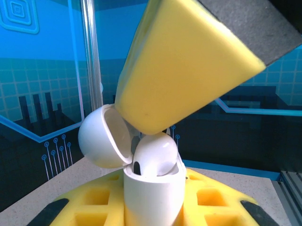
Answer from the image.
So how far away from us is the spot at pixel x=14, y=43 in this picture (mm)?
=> 508 millimeters
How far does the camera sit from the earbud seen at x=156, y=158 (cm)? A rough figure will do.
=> 6 centimeters
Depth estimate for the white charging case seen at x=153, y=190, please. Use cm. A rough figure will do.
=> 5 centimeters
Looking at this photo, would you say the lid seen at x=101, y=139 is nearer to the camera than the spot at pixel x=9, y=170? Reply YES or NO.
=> YES
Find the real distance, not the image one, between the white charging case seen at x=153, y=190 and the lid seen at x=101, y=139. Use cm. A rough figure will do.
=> 2 centimeters
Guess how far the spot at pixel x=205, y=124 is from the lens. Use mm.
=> 689 millimeters
